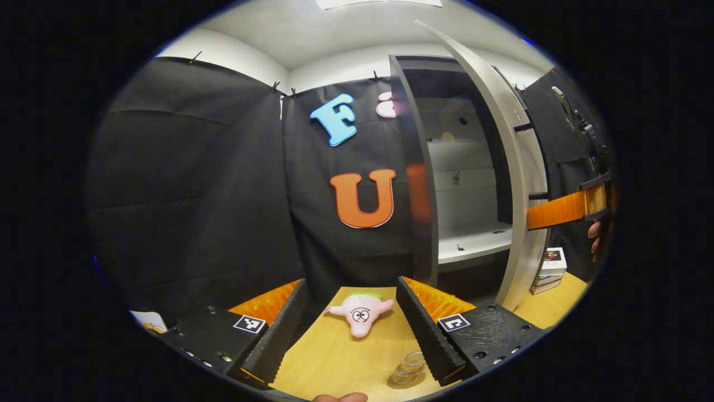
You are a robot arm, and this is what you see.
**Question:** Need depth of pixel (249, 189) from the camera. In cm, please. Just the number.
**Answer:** 66.4

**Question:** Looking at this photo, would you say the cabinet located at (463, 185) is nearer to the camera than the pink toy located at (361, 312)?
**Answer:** Nope

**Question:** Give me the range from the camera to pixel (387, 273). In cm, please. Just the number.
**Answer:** 75.5

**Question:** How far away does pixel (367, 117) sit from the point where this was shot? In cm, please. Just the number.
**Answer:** 83.4

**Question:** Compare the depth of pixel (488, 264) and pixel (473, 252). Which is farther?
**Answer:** pixel (488, 264)

